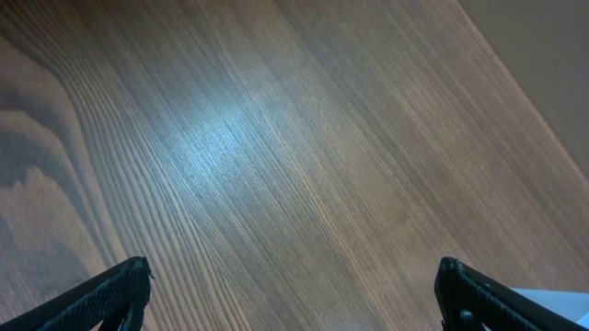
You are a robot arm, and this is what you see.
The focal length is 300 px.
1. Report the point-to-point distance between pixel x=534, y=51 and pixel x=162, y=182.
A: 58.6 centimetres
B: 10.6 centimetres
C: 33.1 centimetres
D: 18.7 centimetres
A: 58.6 centimetres
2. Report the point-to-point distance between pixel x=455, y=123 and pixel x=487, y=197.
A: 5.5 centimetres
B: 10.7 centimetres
B: 10.7 centimetres
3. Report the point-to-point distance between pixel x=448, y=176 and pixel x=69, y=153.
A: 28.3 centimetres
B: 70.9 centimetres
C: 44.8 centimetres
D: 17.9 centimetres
C: 44.8 centimetres
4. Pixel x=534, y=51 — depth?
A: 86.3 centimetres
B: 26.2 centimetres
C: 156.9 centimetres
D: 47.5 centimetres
D: 47.5 centimetres
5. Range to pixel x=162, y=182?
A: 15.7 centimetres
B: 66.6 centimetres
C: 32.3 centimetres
C: 32.3 centimetres
